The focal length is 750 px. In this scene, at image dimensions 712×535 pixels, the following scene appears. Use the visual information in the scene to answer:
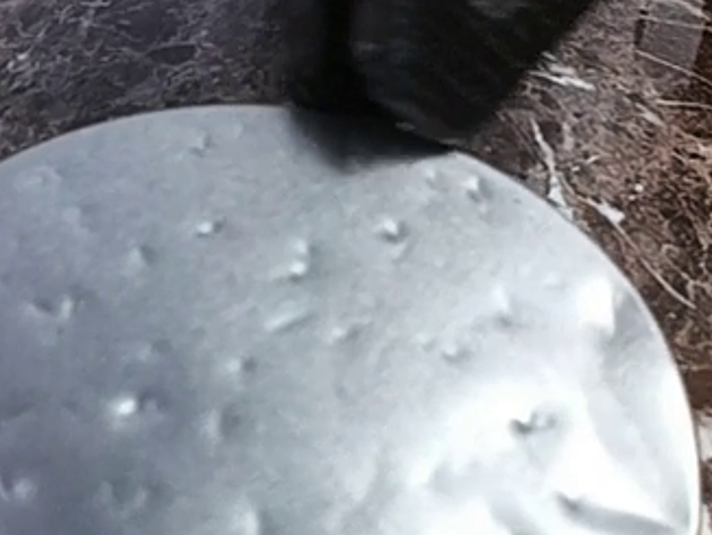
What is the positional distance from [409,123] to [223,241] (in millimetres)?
25

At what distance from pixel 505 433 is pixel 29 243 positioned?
4.6 centimetres

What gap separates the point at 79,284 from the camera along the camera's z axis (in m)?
0.063

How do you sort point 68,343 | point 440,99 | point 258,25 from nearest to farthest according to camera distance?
point 68,343 → point 440,99 → point 258,25

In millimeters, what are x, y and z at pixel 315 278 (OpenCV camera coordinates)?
(-4, 1, 68)

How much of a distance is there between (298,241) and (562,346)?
0.087 ft

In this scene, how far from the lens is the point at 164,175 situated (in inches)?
2.99

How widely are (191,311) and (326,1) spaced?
0.140 ft

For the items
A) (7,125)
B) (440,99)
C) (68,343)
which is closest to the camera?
(68,343)

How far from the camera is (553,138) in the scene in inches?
8.82

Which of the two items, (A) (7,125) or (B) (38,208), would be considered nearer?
(B) (38,208)

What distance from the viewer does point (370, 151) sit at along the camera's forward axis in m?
0.084

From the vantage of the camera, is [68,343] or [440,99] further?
[440,99]

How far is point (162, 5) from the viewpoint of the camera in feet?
0.923

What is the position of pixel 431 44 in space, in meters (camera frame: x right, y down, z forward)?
(0.008, -0.024, 0.078)

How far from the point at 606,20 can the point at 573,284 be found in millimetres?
274

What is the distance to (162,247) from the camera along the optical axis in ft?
0.223

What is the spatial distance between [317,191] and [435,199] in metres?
0.012

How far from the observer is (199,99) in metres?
0.226

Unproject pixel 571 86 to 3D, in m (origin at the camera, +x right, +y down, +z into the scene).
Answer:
(0.077, -0.063, 0.253)

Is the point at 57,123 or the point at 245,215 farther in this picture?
the point at 57,123

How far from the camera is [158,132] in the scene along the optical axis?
8.1 cm

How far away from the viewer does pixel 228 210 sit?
0.073 m
